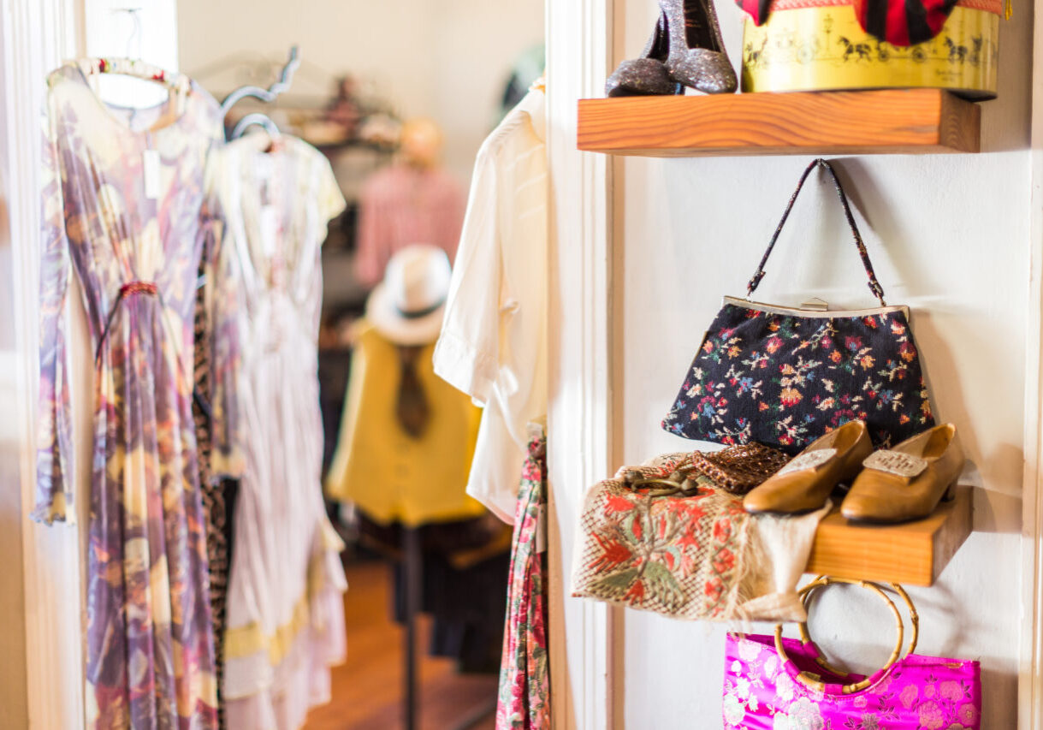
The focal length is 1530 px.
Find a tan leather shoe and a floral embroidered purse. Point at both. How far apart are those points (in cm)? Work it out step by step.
Tan leather shoe: pixel (814, 472), depth ≈ 153.6 cm
Floral embroidered purse: pixel (802, 368), depth ≈ 169.1 cm
Offset across the image ≈ 10.6 cm
Depth offset = 169.1 - 153.6 = 15.5 cm
Total distance = √(offset across the image² + depth offset²) = √(10.6² + 15.5²) = 18.8 cm
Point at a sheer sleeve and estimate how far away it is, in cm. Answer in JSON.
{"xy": [54, 345], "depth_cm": 224.5}
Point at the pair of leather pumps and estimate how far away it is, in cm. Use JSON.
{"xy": [866, 475], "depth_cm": 153.1}
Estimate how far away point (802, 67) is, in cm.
155.1
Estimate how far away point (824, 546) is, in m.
1.514
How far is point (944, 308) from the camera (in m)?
1.705
